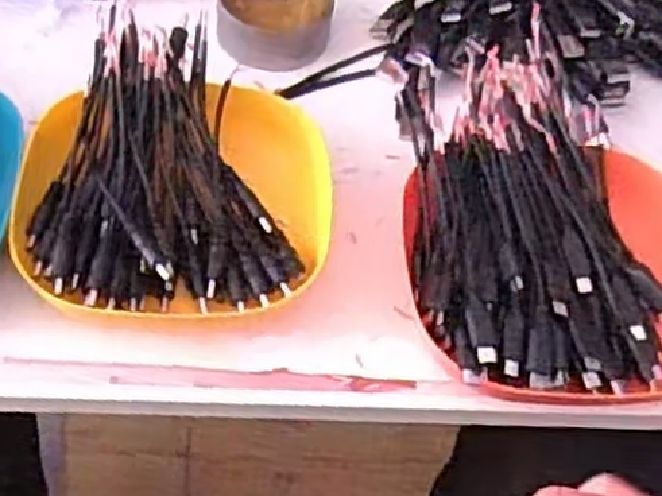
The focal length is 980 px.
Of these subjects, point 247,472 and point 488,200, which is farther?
point 247,472

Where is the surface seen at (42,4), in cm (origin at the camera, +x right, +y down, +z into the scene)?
(-16.0, -13.5, 53.4)

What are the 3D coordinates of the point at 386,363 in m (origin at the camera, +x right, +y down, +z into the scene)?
(0.024, 0.050, 0.424)

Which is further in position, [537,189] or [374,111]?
[374,111]

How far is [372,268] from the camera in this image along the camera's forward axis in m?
0.457

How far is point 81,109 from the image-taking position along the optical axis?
1.499 ft

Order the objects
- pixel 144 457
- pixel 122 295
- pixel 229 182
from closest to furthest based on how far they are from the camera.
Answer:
pixel 122 295, pixel 229 182, pixel 144 457

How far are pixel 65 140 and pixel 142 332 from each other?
3.99 inches

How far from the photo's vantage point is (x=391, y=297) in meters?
0.447

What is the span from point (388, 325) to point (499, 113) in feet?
0.376

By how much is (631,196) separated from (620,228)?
1.8 cm

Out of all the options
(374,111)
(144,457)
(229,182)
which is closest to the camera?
(229,182)

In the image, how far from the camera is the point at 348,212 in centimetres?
47.6

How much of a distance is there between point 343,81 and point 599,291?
18.4 centimetres

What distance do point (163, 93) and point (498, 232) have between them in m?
0.170

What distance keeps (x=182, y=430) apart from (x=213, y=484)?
5.9 centimetres

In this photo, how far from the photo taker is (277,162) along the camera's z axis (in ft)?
1.530

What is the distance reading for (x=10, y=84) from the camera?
1.700ft

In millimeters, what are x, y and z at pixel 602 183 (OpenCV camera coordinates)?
(127, -30, 466)

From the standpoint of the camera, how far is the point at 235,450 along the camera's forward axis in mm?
935

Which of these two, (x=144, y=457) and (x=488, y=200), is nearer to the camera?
(x=488, y=200)

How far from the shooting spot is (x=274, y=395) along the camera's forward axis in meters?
0.414

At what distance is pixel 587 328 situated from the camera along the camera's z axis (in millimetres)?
424
